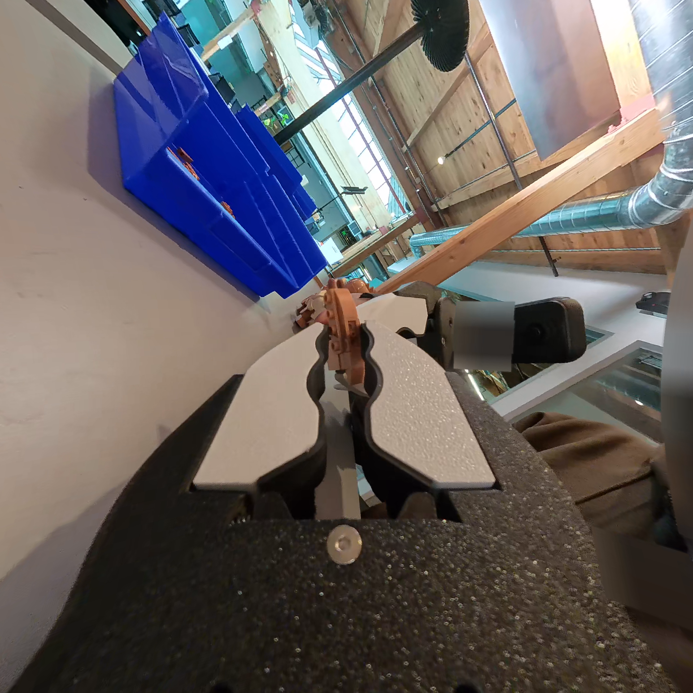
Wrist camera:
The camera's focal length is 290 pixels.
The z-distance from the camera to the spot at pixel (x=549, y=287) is three hundred thirty-two centimetres.
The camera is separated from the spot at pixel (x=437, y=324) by twenty-two centimetres.
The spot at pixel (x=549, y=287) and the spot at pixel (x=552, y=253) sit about eighty-one centimetres from each other.
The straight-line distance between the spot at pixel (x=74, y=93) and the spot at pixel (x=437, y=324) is thirty-eight centimetres.
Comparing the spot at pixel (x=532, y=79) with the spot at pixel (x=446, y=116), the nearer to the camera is the spot at pixel (x=532, y=79).
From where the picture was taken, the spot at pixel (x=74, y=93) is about twenty-six centimetres away.
